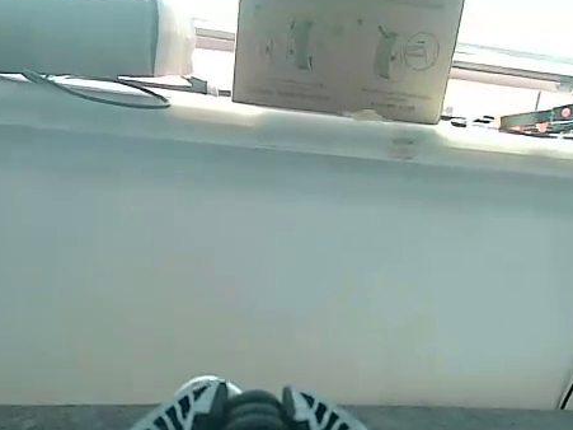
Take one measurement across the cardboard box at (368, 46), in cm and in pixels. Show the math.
Real size: about 7.4 cm
Opposite edges: (236, 35), (453, 53)
Apparent size = sqrt((453 - 236)^2 + (53 - 35)^2) = 218 px
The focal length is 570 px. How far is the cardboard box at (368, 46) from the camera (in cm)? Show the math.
Distance = focal length * real size / apparent size = 570 * 7.4 / 218 = 19.3 cm
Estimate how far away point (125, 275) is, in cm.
30.4
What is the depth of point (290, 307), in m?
0.325
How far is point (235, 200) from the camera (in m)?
0.288
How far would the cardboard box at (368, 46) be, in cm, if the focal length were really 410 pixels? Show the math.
Distance = focal length * real size / apparent size = 410 * 7.4 / 218 = 13.9 cm
